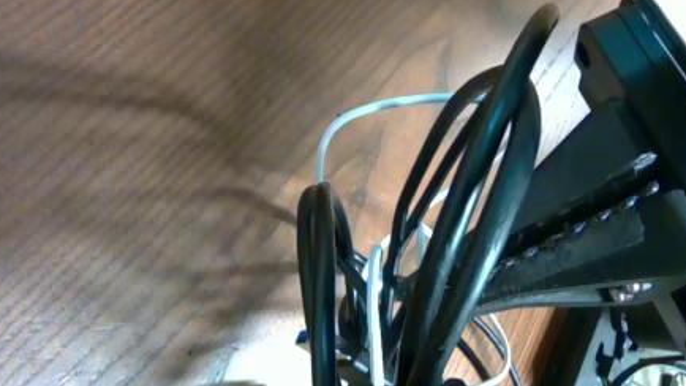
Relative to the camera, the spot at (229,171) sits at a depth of 0.23 m.
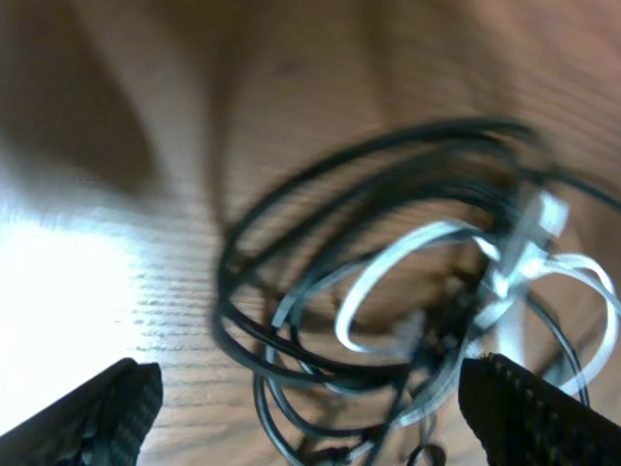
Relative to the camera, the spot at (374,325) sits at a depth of 0.19 m.
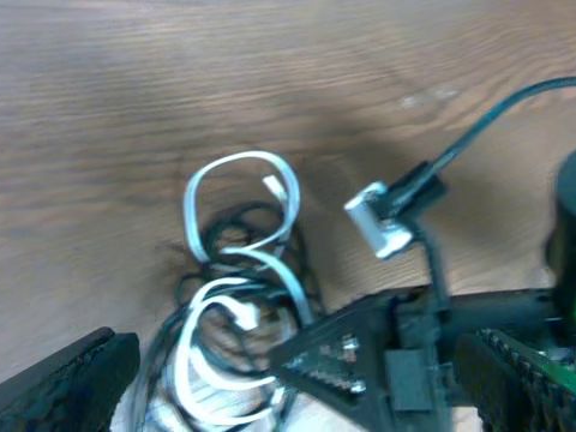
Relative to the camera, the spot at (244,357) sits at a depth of 0.31 m.
